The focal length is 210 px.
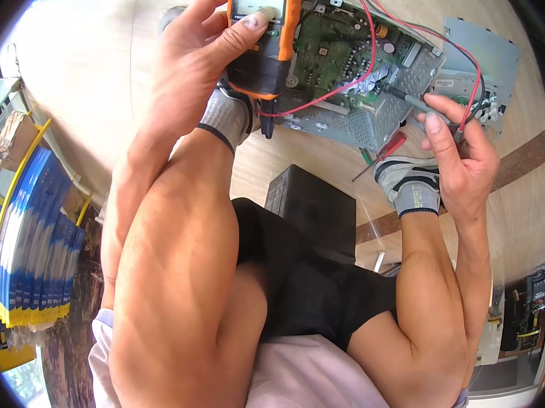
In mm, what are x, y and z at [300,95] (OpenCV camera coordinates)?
(43, -170, 293)

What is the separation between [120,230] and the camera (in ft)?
0.59

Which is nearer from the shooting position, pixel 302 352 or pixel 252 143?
pixel 302 352

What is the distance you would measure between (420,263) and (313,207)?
0.29 meters

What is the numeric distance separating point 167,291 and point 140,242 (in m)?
0.04

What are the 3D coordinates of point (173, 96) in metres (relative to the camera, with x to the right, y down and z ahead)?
(-0.068, -0.074, 0.118)

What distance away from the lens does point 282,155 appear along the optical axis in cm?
47.8

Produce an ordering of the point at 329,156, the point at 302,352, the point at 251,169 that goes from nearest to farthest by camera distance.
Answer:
the point at 302,352 < the point at 329,156 < the point at 251,169

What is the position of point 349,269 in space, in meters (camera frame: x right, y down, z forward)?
(0.158, 0.134, 0.394)

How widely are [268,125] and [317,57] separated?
0.431 ft

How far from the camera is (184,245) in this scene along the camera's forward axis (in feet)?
0.49

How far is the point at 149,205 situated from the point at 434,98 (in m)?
0.27

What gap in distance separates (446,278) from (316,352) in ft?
0.67

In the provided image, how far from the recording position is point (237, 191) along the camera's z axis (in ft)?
2.18

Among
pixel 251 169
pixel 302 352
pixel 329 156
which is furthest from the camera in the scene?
pixel 251 169

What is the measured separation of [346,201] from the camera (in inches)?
21.50

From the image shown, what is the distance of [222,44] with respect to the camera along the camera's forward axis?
111 millimetres

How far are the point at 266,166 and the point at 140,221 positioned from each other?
0.41 meters

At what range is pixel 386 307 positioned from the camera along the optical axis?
29.8 centimetres

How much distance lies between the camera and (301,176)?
0.50 meters

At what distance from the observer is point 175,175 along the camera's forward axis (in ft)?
0.59

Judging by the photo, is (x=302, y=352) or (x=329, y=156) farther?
(x=329, y=156)
